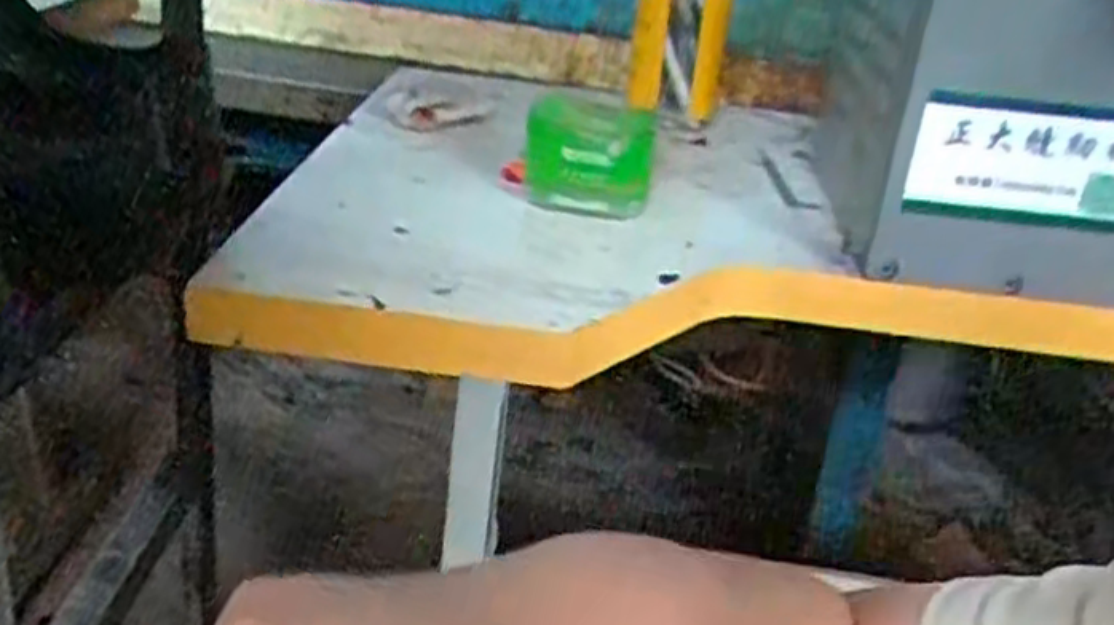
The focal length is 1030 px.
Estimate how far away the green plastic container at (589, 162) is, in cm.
72.5
